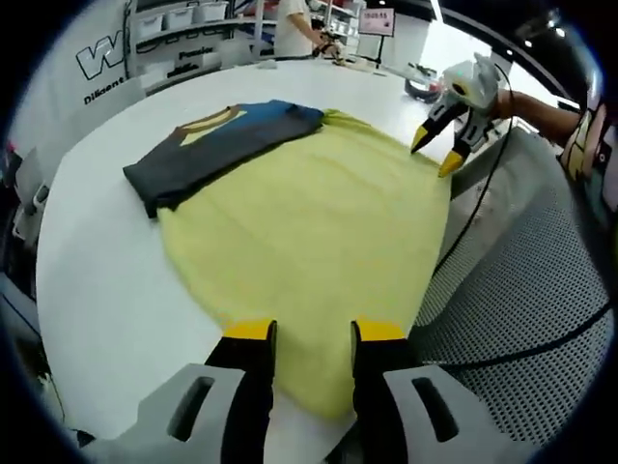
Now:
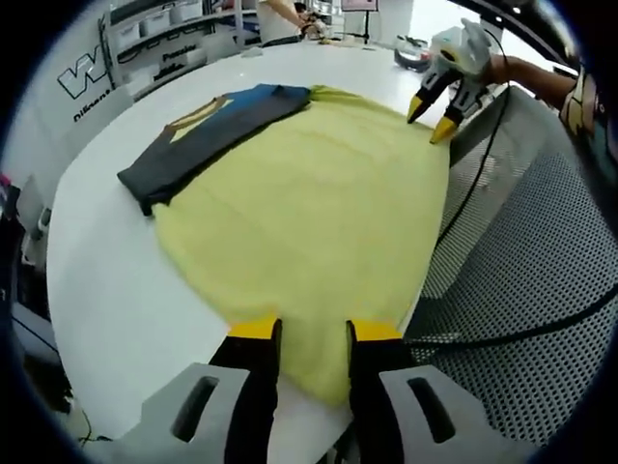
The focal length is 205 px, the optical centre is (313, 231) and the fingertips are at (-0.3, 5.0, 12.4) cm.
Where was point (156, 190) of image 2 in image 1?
[163, 194]
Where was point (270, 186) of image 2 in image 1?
[280, 207]
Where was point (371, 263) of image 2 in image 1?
[370, 289]
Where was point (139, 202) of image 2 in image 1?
[144, 203]
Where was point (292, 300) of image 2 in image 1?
[292, 317]
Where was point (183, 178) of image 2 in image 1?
[192, 186]
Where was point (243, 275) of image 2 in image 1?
[247, 291]
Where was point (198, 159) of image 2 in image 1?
[209, 169]
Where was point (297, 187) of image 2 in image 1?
[306, 211]
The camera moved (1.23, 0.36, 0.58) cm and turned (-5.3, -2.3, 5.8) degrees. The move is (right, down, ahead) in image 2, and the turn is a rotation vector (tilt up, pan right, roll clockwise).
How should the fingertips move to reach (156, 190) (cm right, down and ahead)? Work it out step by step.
Match in image 1: (163, 194)
Lens distortion: too large to triangulate
Depth by eye: about 15.9 cm
Right of the camera: about -15.8 cm
Down from the camera: about -4.1 cm
From the fingertips = (right, down, depth) - fingertips = (-15.8, -4.1, 15.9) - (-0.3, 5.0, 12.4) = (-15.5, -9.1, 3.5) cm
Would closing now pinch that exact spot? no
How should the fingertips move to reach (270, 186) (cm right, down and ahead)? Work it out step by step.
Match in image 1: (280, 207)
Lens distortion: small
With the camera's turn undone = (280, 207) rotated by (5.3, 2.3, -5.8) degrees = (285, 191)
Shift in x = 285 - 270 = 15 px
Pixels from centre = 285 - 313 = -28 px
Depth = (focal length * move right - pixels from centre * move ahead) / shift = (205 * 1.23 - (-28) * 0.58) / 15 = (252.15 - (-16.24)) / 15 = 268.39 / 15 = 17.9 cm
Right of the camera: about -3.8 cm
Down from the camera: about -4.1 cm
From the fingertips = (right, down, depth) - fingertips = (-3.8, -4.1, 17.9) - (-0.3, 5.0, 12.4) = (-3.5, -9.1, 5.5) cm
Would closing now pinch that exact spot? no
